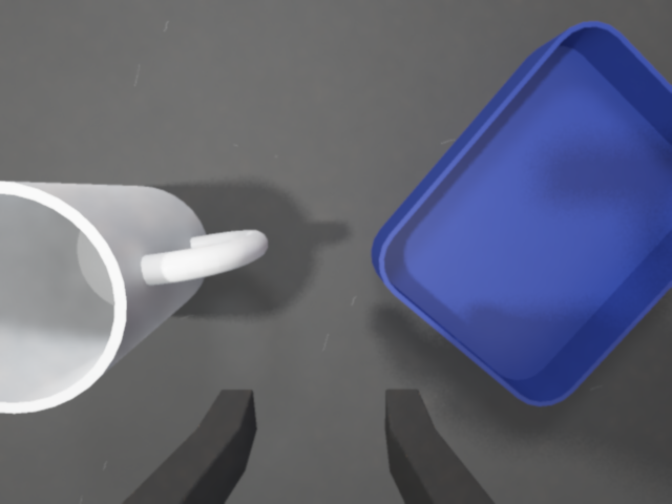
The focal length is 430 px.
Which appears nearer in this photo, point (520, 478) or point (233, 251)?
point (233, 251)

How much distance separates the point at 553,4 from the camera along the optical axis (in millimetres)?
213

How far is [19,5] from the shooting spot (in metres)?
0.20

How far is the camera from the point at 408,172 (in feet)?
0.73

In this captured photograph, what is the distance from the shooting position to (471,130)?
0.20 meters

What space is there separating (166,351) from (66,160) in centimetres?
10.9

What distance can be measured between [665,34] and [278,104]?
0.660 feet

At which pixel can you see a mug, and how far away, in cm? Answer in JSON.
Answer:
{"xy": [77, 286], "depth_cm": 20.7}

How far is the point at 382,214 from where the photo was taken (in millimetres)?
224

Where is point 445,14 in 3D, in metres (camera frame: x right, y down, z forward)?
(0.054, -0.118, 0.211)

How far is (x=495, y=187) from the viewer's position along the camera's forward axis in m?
0.22

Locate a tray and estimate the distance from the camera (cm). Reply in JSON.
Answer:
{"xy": [545, 217], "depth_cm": 22.5}

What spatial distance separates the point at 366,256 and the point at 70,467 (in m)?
0.20

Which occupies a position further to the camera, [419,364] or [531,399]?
[419,364]

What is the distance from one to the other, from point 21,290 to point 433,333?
0.633 feet

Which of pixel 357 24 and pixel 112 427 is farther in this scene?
pixel 112 427

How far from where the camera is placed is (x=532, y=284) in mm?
230

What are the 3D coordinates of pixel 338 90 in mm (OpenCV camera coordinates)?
(1, -81, 214)

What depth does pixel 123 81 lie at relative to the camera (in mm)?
208
